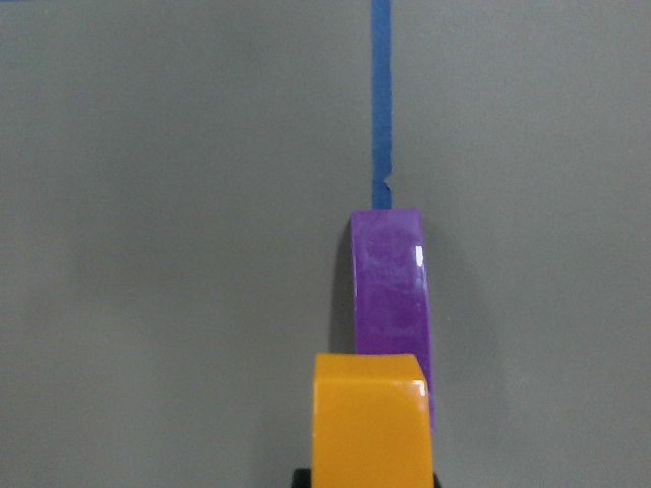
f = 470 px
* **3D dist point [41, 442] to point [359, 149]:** 220mm.
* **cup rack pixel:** No cup rack in view.
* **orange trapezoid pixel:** [369, 418]
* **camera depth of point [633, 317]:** 223mm.
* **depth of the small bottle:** Not found.
